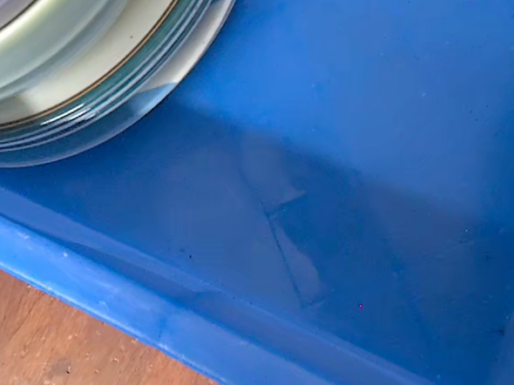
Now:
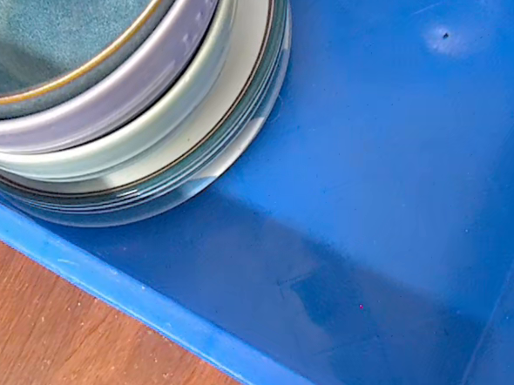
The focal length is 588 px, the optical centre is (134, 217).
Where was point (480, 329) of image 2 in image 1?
out of view
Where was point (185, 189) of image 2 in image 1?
[135, 104]
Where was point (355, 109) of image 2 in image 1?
out of view
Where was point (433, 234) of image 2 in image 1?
[464, 130]
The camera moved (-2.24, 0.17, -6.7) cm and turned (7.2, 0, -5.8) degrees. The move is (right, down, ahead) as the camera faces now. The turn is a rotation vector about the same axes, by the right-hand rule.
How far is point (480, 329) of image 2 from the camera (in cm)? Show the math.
Match in image 1: out of view, so can't triangulate
Estimated depth: about 26.3 cm
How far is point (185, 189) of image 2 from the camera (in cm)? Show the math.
Match in image 1: (135, 104)
Lens distortion: small, but non-square pixels can throw off triangulation
Estimated depth: about 29.9 cm
